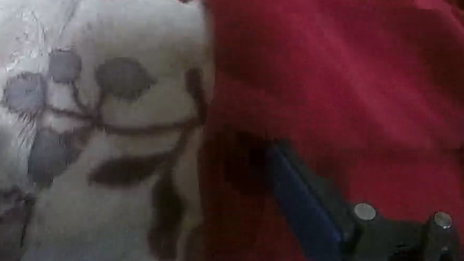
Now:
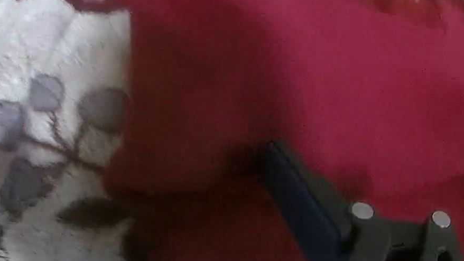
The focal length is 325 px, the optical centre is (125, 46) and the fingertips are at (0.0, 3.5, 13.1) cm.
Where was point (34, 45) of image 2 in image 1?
[48, 22]
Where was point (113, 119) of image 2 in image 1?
[131, 86]
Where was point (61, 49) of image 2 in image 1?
[73, 26]
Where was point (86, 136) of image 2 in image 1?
[107, 102]
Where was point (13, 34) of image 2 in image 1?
[25, 13]
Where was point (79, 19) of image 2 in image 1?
[86, 0]
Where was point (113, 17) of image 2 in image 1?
out of view
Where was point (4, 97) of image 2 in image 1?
[26, 69]
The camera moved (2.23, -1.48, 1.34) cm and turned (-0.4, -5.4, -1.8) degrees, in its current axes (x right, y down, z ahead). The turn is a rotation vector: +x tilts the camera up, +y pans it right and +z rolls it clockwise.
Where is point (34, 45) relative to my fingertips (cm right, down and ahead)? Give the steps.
Same point in image 1: (48, 22)
Lens distortion: small
Corrected for the turn = (48, 22) rotated by (0.4, 5.4, 1.8) degrees = (81, 18)
Shift in x = 81 − 34 = 47 px
Pixels from centre = 81 − 125 = -44 px
Depth = (focal length × move right − pixels from centre × move ahead) / shift = (325 × 2.23 − (-44) × 1.34) / 47 = (724.75 − (-58.96)) / 47 = 783.71 / 47 = 16.7 cm
Right of the camera = (x − centre x) × depth / focal length = (34 − 125) × 16.7 / 325 = -4.7 cm
Down from the camera = (y − centre y) × depth / focal length = (45 − 46) × 16.7 / 325 = -0.1 cm
Offset = (right, down, depth) − fingertips = (-4.7, -0.1, 16.7) − (0.0, 3.5, 13.1) = (-4.7, -3.6, 3.6) cm
Between the fingers? no
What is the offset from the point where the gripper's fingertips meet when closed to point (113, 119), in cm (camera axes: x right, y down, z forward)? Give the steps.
Same point in image 1: (131, 86)
Lens distortion: small
Corrected for the turn = (131, 86) rotated by (0.4, 5.4, 1.8) degrees = (161, 85)
Shift in x = 161 − 113 = 48 px
Pixels from centre = 161 − 125 = 36 px
Depth = (focal length × move right − pixels from centre × move ahead) / shift = (325 × 2.23 − 36 × 1.34) / 48 = (724.75 − 48.24) / 48 = 676.51 / 48 = 14.1 cm
Right of the camera = (x − centre x) × depth / focal length = (113 − 125) × 14.1 / 325 = -0.5 cm
Down from the camera = (y − centre y) × depth / focal length = (119 − 46) × 14.1 / 325 = 3.2 cm
Offset = (right, down, depth) − fingertips = (-0.5, 3.2, 14.1) − (0.0, 3.5, 13.1) = (-0.5, -0.3, 1.0) cm
Between the fingers? maybe
